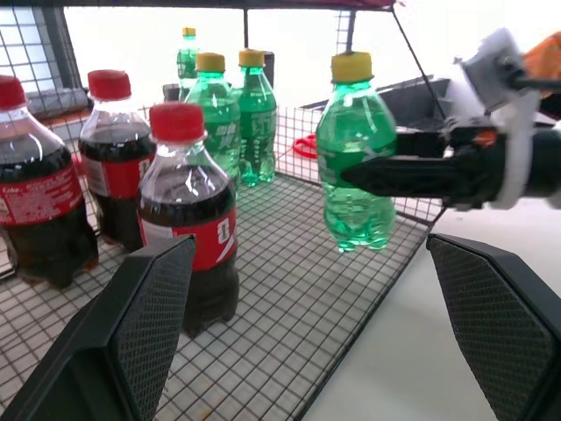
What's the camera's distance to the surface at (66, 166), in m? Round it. 0.24 meters
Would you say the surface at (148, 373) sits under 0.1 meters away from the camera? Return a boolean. true
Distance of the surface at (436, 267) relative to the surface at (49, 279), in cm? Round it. 28 centimeters
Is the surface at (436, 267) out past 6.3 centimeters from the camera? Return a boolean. true
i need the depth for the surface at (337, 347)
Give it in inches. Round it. 9 inches
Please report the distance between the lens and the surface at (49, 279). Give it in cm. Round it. 26 centimeters
